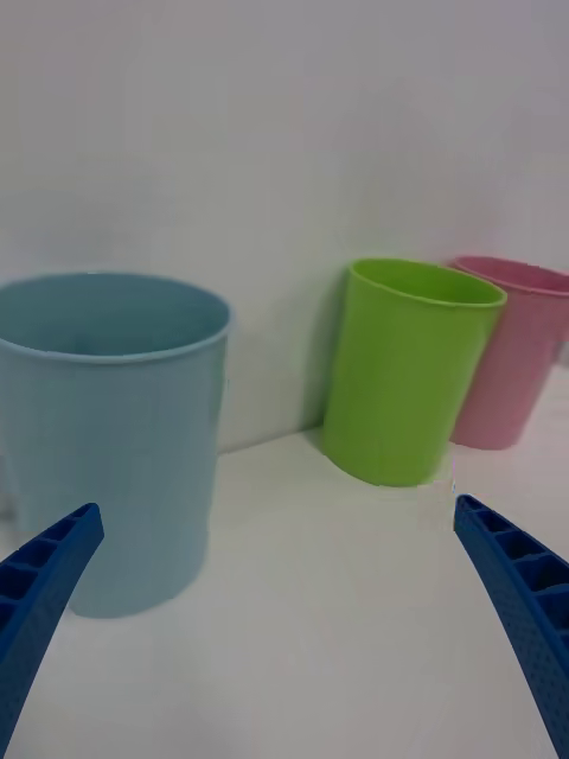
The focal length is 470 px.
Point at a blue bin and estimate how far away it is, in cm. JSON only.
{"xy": [114, 433], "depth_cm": 27.3}
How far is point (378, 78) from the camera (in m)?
0.437
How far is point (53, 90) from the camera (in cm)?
31.4
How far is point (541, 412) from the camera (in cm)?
73.7
